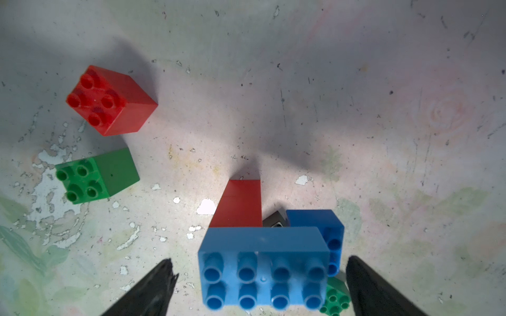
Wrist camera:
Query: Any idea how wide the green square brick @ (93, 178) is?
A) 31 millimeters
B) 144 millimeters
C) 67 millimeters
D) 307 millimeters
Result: A) 31 millimeters
